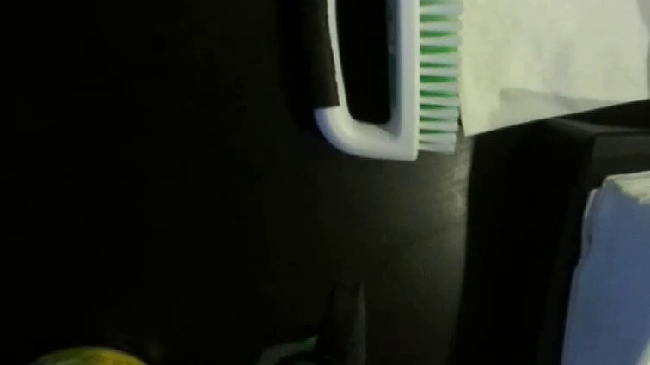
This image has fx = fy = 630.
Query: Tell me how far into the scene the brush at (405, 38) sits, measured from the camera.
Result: In this image, the depth of the brush at (405, 38) is roughly 26.0 centimetres.
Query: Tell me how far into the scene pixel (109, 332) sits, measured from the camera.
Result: In this image, the depth of pixel (109, 332) is roughly 29.7 centimetres.
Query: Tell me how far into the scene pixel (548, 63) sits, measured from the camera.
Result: In this image, the depth of pixel (548, 63) is roughly 32.5 centimetres.
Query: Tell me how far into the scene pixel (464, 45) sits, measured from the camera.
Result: In this image, the depth of pixel (464, 45) is roughly 30.9 centimetres.
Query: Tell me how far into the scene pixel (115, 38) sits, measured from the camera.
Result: In this image, the depth of pixel (115, 38) is roughly 26.8 centimetres.
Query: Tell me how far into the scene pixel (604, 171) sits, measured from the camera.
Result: In this image, the depth of pixel (604, 171) is roughly 30.5 centimetres.
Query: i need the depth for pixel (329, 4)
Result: Pixel (329, 4) has a depth from the camera of 26.6 centimetres.
